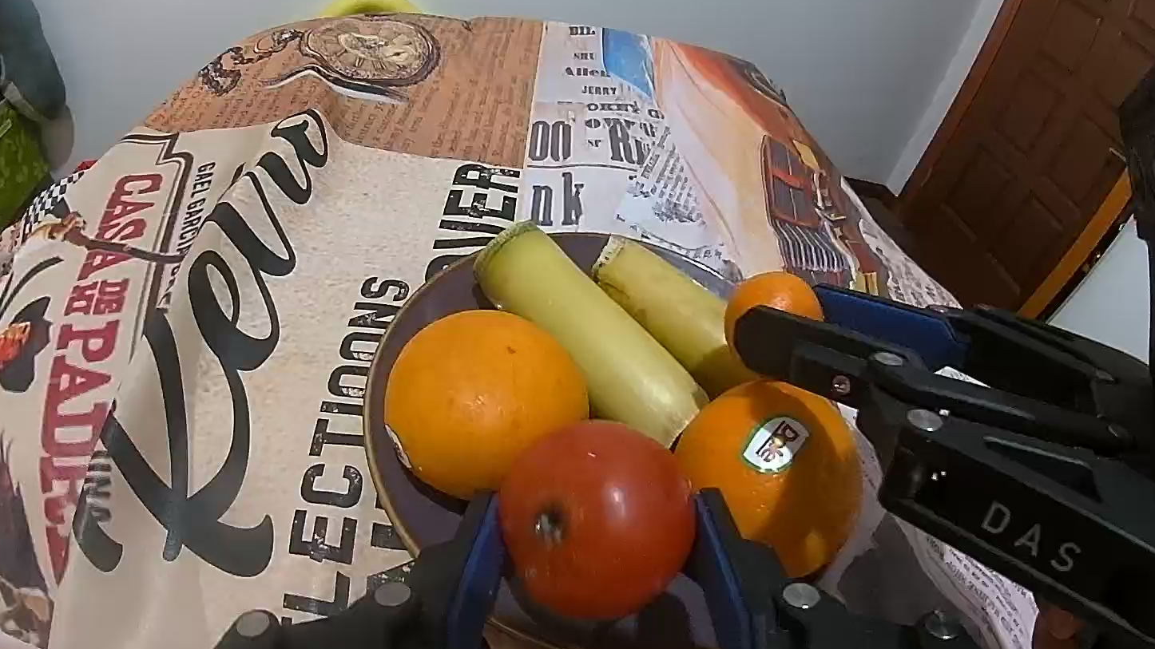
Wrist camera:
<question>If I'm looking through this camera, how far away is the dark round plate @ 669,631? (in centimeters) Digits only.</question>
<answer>13.6</answer>
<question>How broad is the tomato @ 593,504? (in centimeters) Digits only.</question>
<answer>4.3</answer>
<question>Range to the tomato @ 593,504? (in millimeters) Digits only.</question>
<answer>97</answer>
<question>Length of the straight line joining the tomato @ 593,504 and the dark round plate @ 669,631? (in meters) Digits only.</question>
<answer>0.069</answer>
